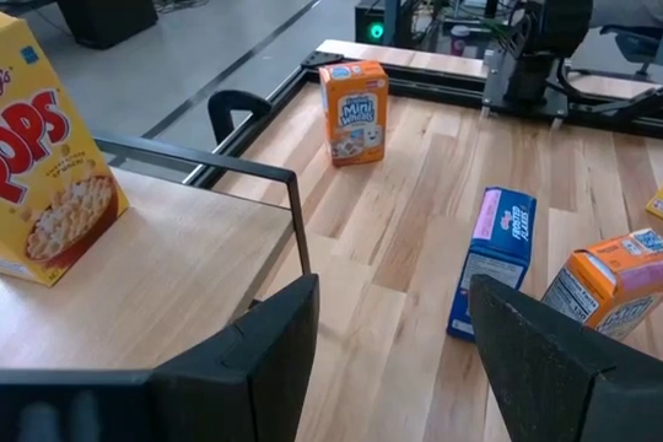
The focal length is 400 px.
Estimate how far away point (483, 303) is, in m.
0.096
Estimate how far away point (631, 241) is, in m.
0.279
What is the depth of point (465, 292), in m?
0.313
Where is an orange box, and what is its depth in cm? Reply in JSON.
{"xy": [621, 275], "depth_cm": 25.7}
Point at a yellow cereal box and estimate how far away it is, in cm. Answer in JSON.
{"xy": [46, 195], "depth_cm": 21.0}
